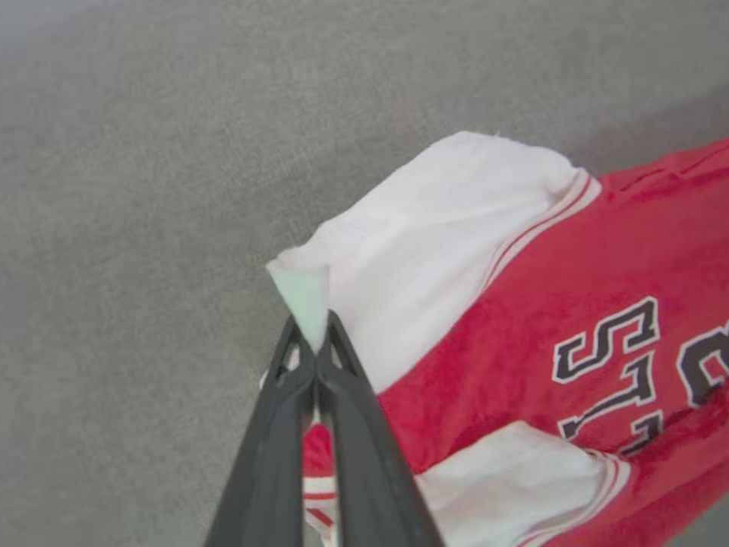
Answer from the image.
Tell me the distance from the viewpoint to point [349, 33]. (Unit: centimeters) 22.3
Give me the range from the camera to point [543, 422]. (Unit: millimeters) 218
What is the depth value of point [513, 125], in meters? 0.234
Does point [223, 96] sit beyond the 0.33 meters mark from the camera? No
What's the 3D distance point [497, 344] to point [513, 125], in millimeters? 131
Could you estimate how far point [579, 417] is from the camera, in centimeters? 22.4
